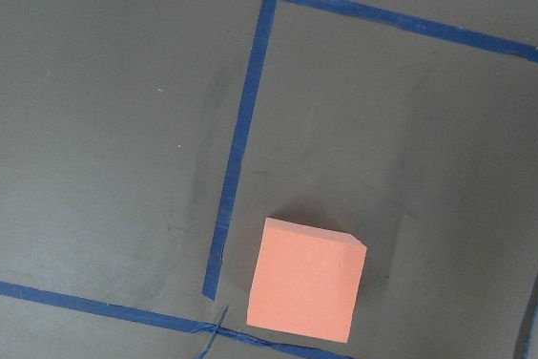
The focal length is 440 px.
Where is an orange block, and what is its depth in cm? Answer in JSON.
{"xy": [307, 274], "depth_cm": 25.9}
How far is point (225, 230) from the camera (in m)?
0.315
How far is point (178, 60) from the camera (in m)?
0.297
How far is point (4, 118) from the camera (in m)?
0.300
